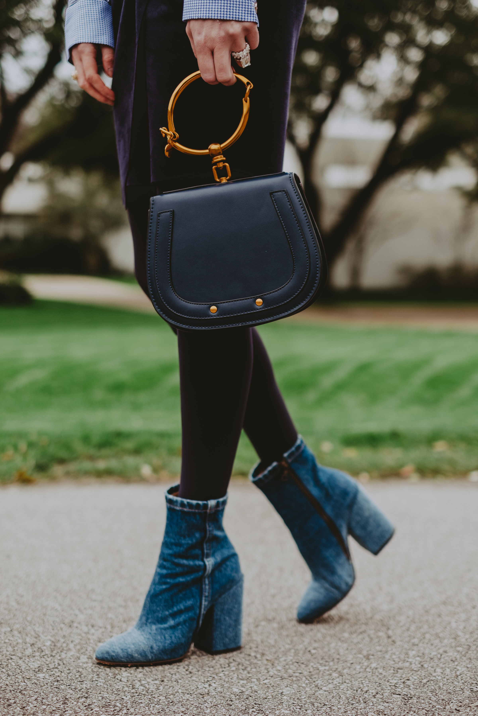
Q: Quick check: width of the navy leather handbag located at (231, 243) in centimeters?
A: 19.6
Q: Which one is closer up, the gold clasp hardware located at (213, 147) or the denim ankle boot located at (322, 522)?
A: gold clasp hardware
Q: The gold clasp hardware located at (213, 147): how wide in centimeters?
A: 9.7
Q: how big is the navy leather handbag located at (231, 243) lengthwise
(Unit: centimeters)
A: 29.4
